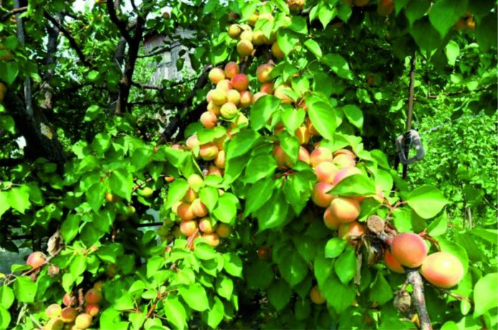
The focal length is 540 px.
Work out how far the cluster of apricots near x=419, y=258 is from the camera's viewpoint. Report lengths in inches. Use a full sentence.
The camera is separated from the cluster of apricots near x=419, y=258 by 24.3 inches.
How wide should I open the fingers to get around the apricot near x=442, y=270? Report lengths in inches. Use a full sentence.
Measured across, the apricot near x=442, y=270 comes to 1.6 inches.
Distance of the apricot near x=442, y=270 from the lens? Report lengths in inches. Use a full sentence.
The estimated depth of the apricot near x=442, y=270 from the camera is 24.1 inches.
Length of the cluster of apricots near x=419, y=258 (longest side)? Report lengths in inches. Use a full sentence.
The longest measurement of the cluster of apricots near x=419, y=258 is around 3.5 inches.
What's the z-distance of the green leaf near x=354, y=186 from the camera? Report lengths in inches. Use a full sentence.
The estimated depth of the green leaf near x=354, y=186 from the camera is 25.5 inches.
